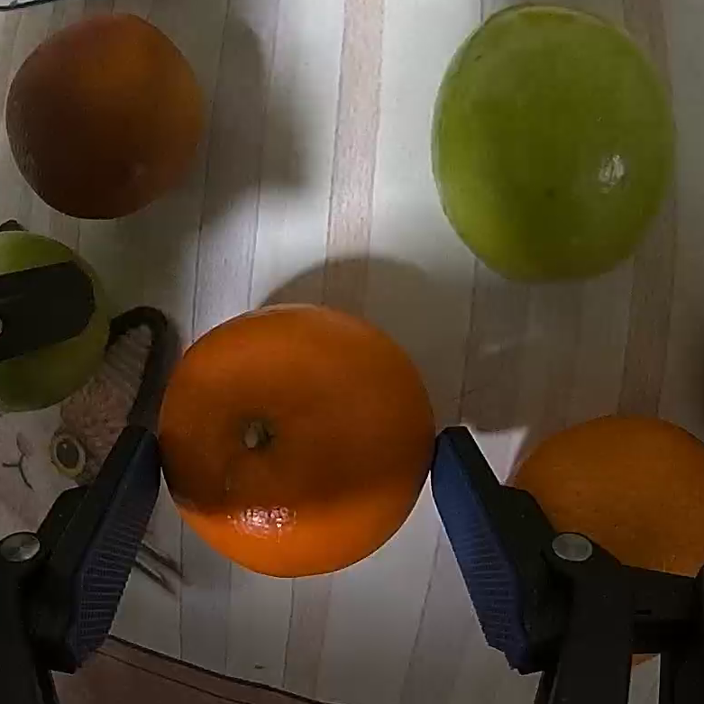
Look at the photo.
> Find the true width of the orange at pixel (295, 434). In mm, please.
I'd estimate 55 millimetres.
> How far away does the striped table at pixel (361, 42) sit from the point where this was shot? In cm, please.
It's roughly 14.5 centimetres from the lens.
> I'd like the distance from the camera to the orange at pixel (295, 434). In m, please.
Somewhere near 0.098 metres.
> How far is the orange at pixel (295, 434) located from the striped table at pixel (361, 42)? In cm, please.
Around 10.9 centimetres, point to point.
